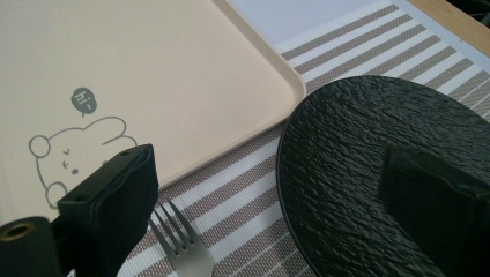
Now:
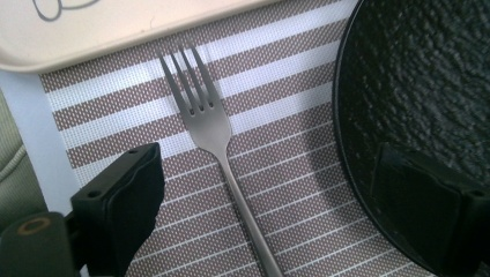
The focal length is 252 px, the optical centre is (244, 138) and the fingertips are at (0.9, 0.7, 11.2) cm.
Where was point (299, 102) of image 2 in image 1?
[262, 220]
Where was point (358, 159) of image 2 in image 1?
[320, 256]
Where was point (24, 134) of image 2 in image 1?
out of view
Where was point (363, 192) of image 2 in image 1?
out of view
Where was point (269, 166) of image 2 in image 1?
out of view
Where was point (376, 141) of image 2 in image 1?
[330, 236]
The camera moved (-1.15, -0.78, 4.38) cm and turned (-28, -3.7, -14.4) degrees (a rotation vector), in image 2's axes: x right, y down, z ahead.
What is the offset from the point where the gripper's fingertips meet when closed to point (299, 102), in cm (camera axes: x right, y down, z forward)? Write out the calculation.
Match in image 1: (262, 220)
Lens distortion: small
Corrected for the turn = (262, 220) rotated by (28, 3.7, 14.4) degrees = (273, 99)
Disparity in x = 273 - 299 = -26 px
Pixels from centre = 273 - 244 = 29 px
Depth = (focal length * move right - pixels from centre * move ahead) / disparity = (252 * (-1.15) - 29 * 4.38) / (-26) = (-289.8 - 127.02) / (-26) = -416.82 / (-26) = 16.0 cm
Right of the camera = (x - centre x) * depth / focal length = (299 - 244) * 16.0 / 252 = 3.5 cm
Down from the camera = (y - centre y) * depth / focal length = (102 - 138) * 16.0 / 252 = -2.3 cm
Offset = (right, down, depth) - fingertips = (3.5, -2.3, 16.0) - (0.9, 0.7, 11.2) = (2.6, -3.0, 4.8) cm
Between the fingers? no
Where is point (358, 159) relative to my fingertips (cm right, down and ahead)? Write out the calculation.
Match in image 1: (320, 256)
Lens distortion: small
Corrected for the turn = (320, 256) rotated by (28, 3.7, 14.4) degrees = (314, 143)
Disparity in x = 314 - 358 = -44 px
Pixels from centre = 314 - 244 = 70 px
Depth = (focal length * move right - pixels from centre * move ahead) / disparity = (252 * (-1.15) - 70 * 4.38) / (-44) = (-289.8 - 306.6) / (-44) = -596.4 / (-44) = 13.6 cm
Right of the camera = (x - centre x) * depth / focal length = (358 - 244) * 13.6 / 252 = 6.2 cm
Down from the camera = (y - centre y) * depth / focal length = (159 - 138) * 13.6 / 252 = 1.1 cm
Offset = (right, down, depth) - fingertips = (6.2, 1.1, 13.6) - (0.9, 0.7, 11.2) = (5.3, 0.4, 2.4) cm
Between the fingers? no
